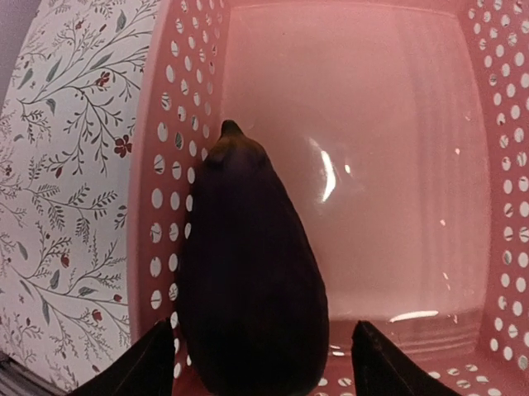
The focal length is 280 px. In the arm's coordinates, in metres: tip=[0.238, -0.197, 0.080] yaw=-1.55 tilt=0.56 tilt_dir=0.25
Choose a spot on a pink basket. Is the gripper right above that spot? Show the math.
Pink basket: at (386, 110)
Where the gripper would land: (267, 326)
Offset right in the picture ≈ 0.071 m
Offset up in the picture ≈ 0.114 m
Picture right, in the arm's axes = (cos(yaw), sin(yaw)) = (cos(-1.55), sin(-1.55)) = (0.021, -1.000)
Picture up, in the arm's axes = (-sin(yaw), cos(yaw)) = (1.000, 0.021)
Move = offset right × picture right + offset up × picture up = 0.071 × (0.021, -1.000) + 0.114 × (1.000, 0.021) = (0.115, -0.069) m
New position = tip + move = (0.238, -0.197) + (0.115, -0.069) = (0.353, -0.266) m
Distance to move = √(0.115² + (-0.069)²) = 0.134 m
Lined up (within 0.02 m)? 0.134 ≥ 0.02, so no
